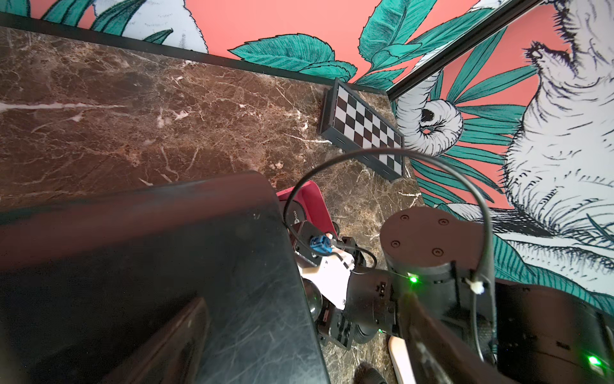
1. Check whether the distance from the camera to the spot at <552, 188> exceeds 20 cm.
yep
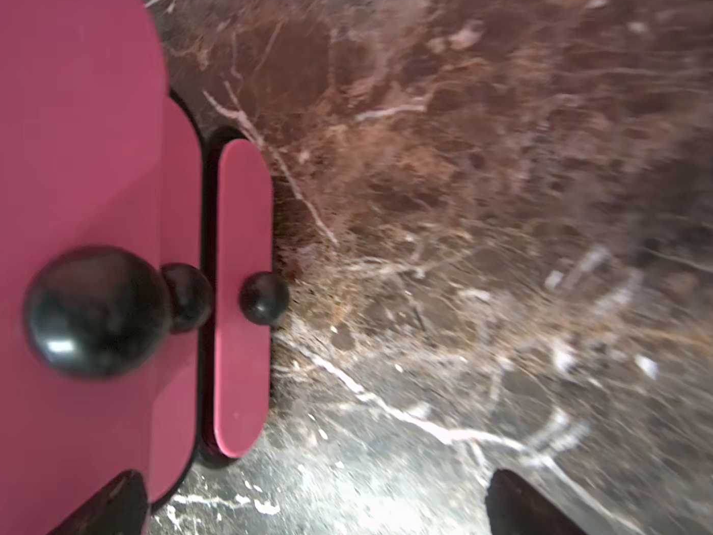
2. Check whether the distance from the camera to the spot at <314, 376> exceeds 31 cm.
nope
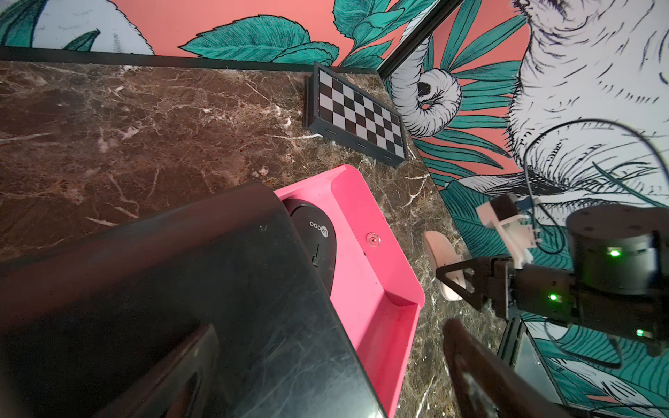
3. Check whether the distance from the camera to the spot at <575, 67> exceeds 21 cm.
yep
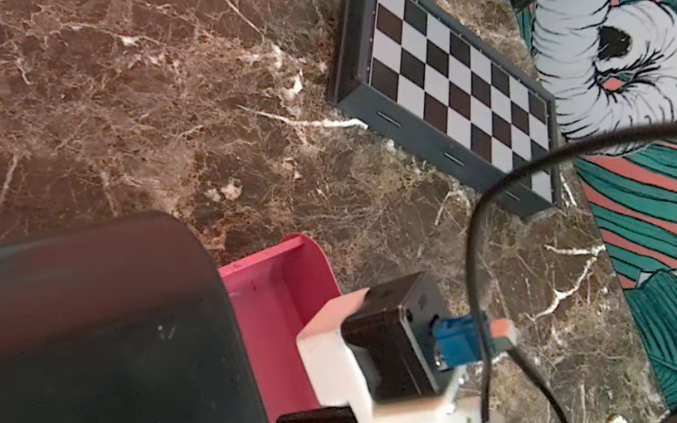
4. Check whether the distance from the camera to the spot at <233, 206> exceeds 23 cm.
yep
